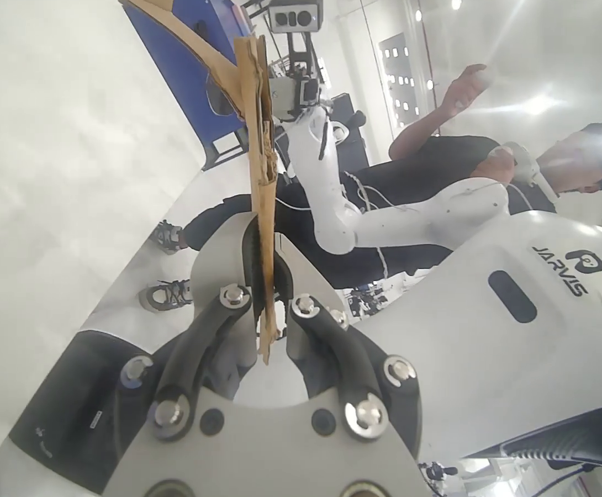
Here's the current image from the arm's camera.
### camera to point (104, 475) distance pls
The camera is 47.7 centimeters from point (104, 475).

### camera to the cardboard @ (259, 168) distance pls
The camera is 10.8 centimeters from the cardboard @ (259, 168).

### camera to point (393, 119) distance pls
The camera is 682.3 centimeters from point (393, 119).

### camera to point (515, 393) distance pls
The camera is 28.0 centimeters from point (515, 393).

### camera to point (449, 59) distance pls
The camera is 548.6 centimeters from point (449, 59).

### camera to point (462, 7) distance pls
The camera is 470.5 centimeters from point (462, 7).

